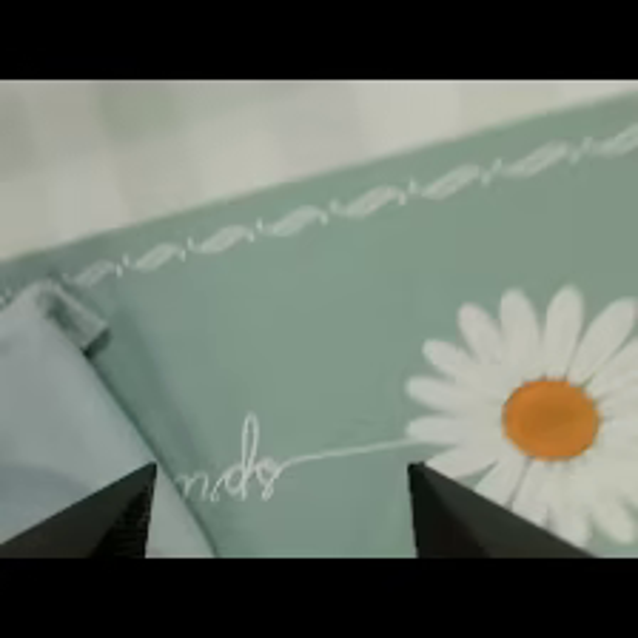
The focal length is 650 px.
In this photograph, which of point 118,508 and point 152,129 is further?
point 152,129

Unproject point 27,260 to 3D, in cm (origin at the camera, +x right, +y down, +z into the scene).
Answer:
(-13.2, -5.0, 34.6)

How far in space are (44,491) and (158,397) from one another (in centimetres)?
8.3

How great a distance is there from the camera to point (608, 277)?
27.9 centimetres

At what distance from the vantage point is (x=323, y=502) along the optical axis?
12.80 inches

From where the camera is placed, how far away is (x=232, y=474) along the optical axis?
334mm

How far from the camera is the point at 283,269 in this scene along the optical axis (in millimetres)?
313

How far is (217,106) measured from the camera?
1.026ft

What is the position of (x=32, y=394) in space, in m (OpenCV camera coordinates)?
(-0.133, 0.022, 0.355)

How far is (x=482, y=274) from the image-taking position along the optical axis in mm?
290

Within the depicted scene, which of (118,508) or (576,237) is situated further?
(576,237)

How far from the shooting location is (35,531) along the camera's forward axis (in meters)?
0.14

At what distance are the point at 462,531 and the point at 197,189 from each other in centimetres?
22.2

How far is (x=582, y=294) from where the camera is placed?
0.28 m

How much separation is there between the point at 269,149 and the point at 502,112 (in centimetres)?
10.5

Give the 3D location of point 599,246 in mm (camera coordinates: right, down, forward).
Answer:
(137, -46, 278)

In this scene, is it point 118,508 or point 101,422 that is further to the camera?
point 101,422

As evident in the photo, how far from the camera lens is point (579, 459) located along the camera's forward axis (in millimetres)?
292

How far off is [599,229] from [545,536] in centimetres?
18.1

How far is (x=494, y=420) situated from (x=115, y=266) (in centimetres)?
20.0

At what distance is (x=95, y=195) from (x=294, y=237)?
4.19 inches
